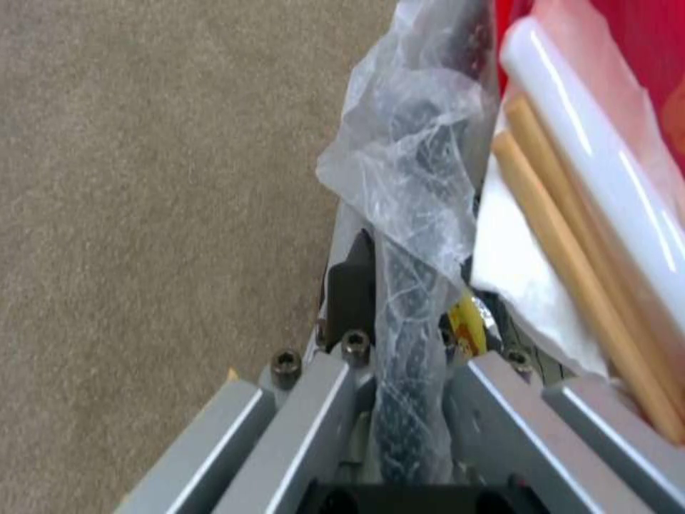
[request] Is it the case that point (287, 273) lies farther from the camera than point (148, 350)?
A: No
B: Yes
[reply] B
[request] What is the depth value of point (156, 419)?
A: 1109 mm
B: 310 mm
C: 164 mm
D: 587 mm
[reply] B
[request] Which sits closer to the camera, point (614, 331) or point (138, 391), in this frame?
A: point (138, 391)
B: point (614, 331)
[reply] B
